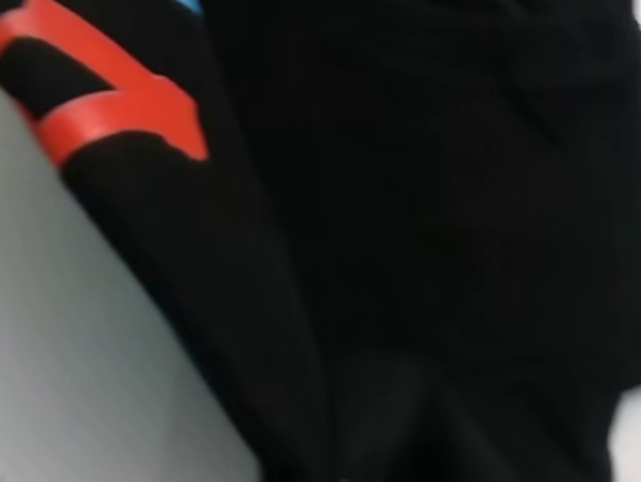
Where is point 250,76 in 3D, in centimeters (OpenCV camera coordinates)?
(-2.3, -5.3, 29.0)

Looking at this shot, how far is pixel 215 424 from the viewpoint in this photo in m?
0.288

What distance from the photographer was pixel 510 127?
0.998 feet

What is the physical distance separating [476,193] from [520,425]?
0.256ft

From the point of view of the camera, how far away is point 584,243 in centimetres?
30.5

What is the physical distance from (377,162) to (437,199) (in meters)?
0.023

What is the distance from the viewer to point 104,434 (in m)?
0.280

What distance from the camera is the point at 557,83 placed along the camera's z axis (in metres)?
0.305

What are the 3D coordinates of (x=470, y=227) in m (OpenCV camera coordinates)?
(0.050, -0.005, 0.297)

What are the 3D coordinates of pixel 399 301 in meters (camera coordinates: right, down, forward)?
(0.026, 0.020, 0.291)

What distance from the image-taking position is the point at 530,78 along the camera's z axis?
30.4 cm

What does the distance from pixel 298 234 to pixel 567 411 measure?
10.7 centimetres

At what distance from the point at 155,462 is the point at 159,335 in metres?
0.041

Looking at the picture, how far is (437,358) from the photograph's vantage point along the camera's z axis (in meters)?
0.292

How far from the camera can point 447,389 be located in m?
0.290

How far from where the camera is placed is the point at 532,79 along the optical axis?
11.97 inches

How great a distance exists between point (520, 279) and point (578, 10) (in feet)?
0.302

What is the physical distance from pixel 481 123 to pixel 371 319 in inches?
2.97
